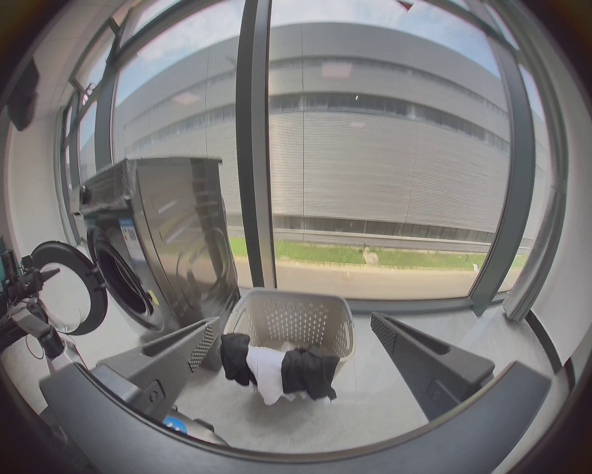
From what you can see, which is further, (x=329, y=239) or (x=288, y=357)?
(x=329, y=239)

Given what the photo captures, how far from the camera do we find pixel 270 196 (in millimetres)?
729

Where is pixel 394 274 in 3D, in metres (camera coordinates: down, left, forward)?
(0.205, -0.545, 0.789)

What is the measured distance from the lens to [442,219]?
615 mm

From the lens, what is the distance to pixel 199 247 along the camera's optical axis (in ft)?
1.577

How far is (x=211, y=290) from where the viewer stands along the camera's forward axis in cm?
54.7

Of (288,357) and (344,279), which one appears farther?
(344,279)

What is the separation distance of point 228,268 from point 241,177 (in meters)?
0.401

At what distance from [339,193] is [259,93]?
1.745 ft

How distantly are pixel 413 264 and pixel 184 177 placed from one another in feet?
3.516

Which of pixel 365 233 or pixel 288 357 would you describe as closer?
pixel 288 357

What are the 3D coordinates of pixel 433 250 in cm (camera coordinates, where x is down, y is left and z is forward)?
(7.2, -73.8, 69.1)

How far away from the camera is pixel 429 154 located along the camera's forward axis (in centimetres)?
52.4

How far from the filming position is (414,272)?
2.495 feet

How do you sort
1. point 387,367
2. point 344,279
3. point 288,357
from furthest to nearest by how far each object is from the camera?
1. point 344,279
2. point 387,367
3. point 288,357

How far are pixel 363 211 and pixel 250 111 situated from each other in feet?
1.989

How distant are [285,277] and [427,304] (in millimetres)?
935

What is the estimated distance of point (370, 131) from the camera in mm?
546

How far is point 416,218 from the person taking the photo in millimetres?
640

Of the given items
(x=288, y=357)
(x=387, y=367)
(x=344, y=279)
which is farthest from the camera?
(x=344, y=279)

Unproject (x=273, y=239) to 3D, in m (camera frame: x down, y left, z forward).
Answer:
(0.008, 0.110, 0.811)

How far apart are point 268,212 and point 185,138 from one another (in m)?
0.626

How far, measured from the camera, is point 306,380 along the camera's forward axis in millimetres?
325
